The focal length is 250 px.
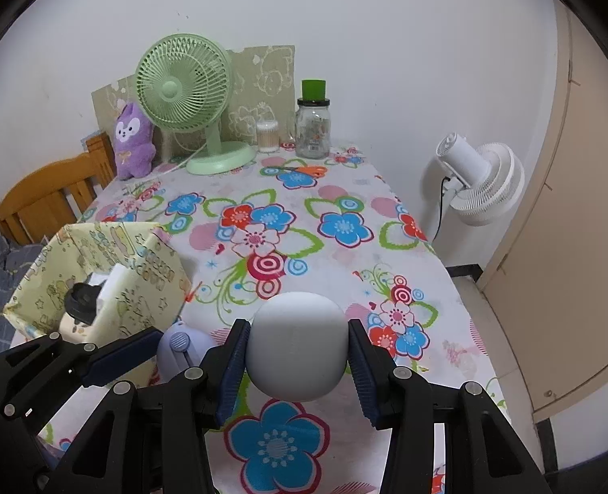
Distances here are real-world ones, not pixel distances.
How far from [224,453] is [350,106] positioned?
0.747m

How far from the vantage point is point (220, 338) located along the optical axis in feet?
0.746

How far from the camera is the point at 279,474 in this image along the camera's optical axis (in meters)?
0.132

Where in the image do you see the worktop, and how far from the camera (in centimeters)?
(340, 245), 32.9 centimeters

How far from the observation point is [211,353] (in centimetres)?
8.5

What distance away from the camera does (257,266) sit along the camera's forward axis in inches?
11.82

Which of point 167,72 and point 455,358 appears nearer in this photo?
point 455,358

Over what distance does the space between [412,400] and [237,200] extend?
408 millimetres

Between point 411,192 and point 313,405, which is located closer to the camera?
point 313,405

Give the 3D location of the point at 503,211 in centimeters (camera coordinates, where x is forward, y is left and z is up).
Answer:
(49.2, -52.7, 10.3)

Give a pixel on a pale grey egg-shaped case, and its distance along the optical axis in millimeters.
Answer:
(297, 346), 100 millimeters

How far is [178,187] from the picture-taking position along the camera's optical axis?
18.37 inches

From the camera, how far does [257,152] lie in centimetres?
58.9

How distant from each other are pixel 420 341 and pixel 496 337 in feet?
3.892

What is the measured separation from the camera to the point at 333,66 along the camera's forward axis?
0.518 meters

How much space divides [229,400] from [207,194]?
1.402 ft

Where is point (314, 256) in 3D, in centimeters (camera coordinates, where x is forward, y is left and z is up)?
(31.4, -1.3, -1.2)

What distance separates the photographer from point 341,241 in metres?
0.335

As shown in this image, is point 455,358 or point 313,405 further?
point 455,358
